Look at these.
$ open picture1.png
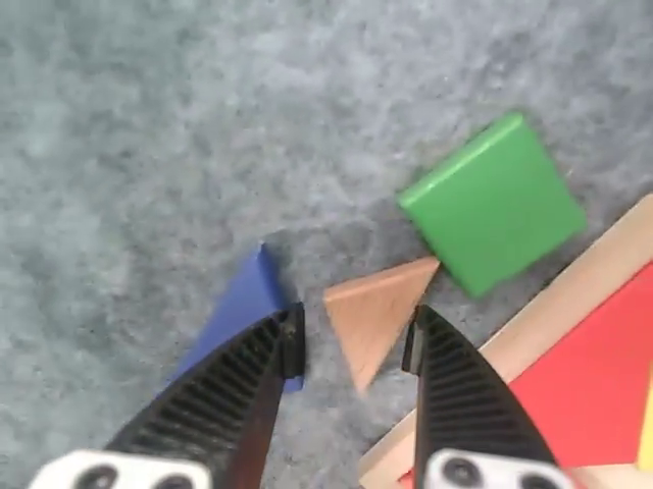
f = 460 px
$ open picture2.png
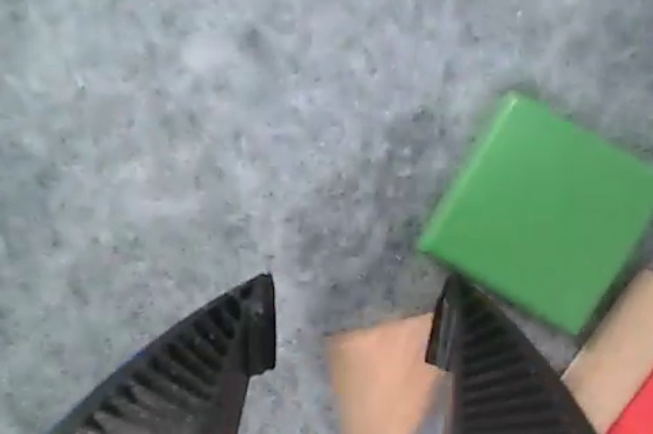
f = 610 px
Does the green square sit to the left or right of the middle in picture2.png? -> Right.
